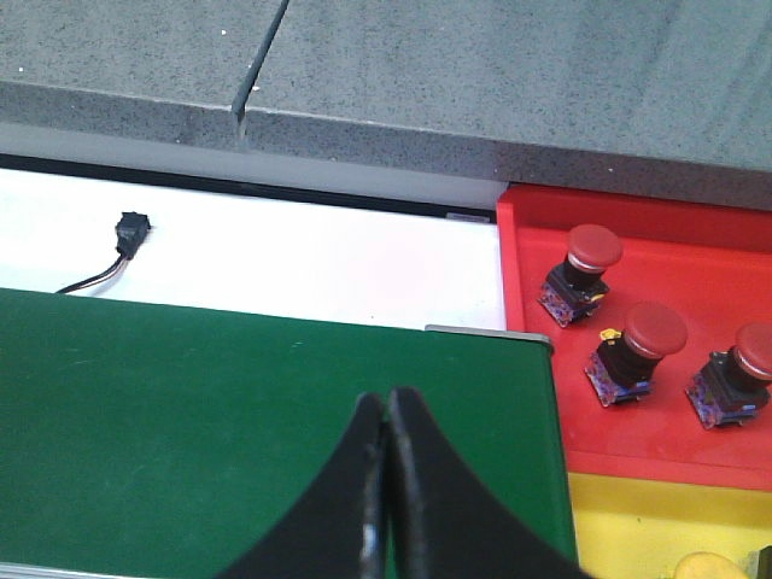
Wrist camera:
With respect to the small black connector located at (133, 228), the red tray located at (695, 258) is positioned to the right in the frame.
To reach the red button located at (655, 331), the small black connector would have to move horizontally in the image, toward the right.
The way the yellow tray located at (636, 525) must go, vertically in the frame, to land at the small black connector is up.
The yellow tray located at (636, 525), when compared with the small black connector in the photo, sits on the right.
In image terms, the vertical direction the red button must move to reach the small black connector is up.
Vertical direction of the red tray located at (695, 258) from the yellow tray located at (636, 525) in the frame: up
